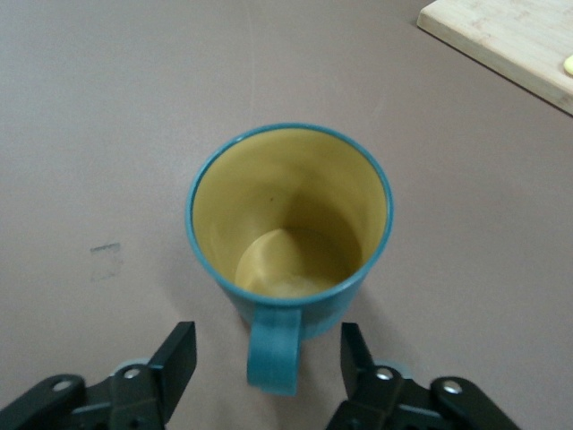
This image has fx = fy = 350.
Which way should the cutting board located at (520, 38) be pushed to move it toward the nearest side edge of the photo, left or right? Answer: right
Assuming grippers parked at each side edge of the image and the closer one picks things up, will the right gripper pick up the cutting board located at (520, 38)? Answer: yes
